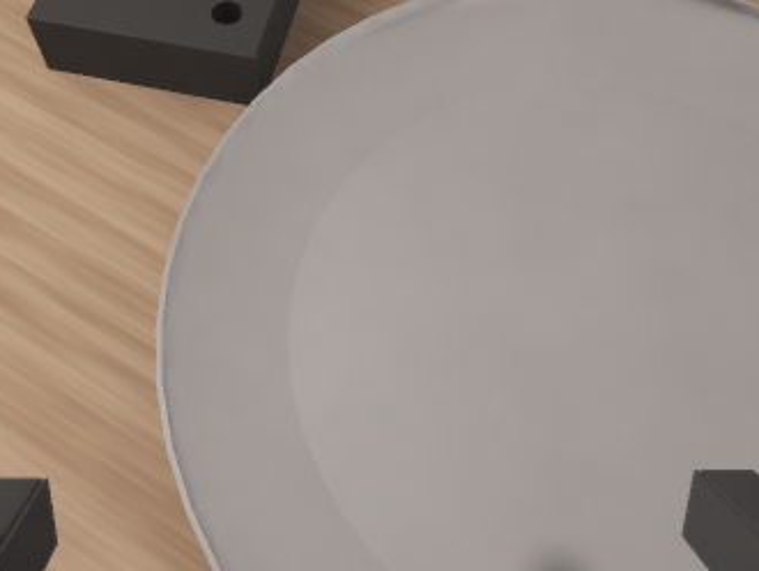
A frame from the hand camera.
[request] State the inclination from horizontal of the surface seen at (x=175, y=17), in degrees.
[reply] 0 deg
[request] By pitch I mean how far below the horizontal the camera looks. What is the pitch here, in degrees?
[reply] 60 deg
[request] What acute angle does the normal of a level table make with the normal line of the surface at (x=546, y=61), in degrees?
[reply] 16 deg
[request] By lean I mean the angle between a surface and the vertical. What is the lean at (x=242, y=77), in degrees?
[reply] 0 deg
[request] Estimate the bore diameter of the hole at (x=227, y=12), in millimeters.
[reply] 10 mm
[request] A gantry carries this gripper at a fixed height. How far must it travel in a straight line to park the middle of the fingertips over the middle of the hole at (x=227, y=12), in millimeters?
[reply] 157 mm
